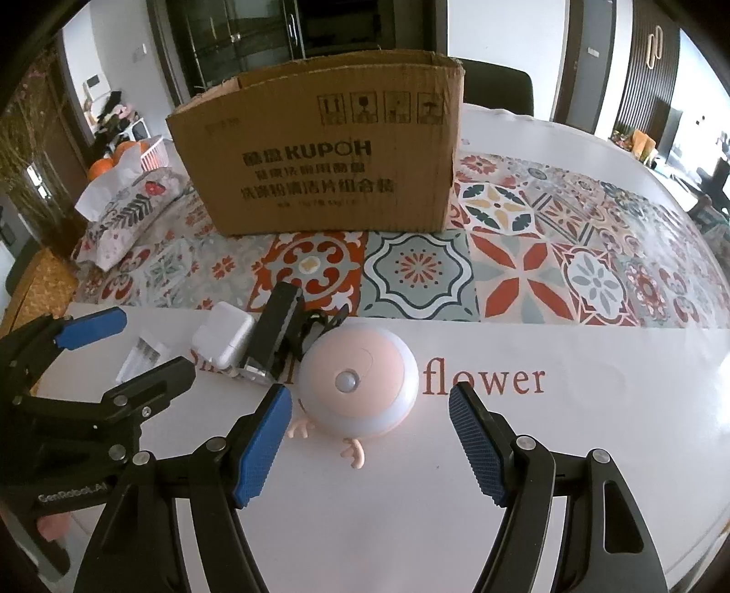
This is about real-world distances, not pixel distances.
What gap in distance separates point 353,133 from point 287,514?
0.818 ft

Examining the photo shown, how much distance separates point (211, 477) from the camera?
5.7 cm

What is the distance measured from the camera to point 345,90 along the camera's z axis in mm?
135

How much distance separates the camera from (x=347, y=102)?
143 millimetres

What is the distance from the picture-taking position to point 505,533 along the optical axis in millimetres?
42

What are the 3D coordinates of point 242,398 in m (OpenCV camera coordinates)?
(-0.088, 0.059, 0.175)

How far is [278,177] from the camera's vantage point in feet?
0.654

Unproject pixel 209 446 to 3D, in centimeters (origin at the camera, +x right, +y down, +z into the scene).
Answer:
(-4.9, 4.0, 6.9)

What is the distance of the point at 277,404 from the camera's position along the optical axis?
0.323 feet

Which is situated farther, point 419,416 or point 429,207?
point 429,207

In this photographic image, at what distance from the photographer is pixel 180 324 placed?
21.3 cm

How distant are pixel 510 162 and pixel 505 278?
235 mm

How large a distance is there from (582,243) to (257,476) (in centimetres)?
33.7

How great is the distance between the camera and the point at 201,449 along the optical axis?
0.220 feet

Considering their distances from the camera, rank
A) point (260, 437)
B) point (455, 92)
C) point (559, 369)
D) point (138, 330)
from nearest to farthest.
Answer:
1. point (260, 437)
2. point (455, 92)
3. point (559, 369)
4. point (138, 330)

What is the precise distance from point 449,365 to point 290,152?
0.190 m

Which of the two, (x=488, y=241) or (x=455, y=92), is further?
(x=488, y=241)
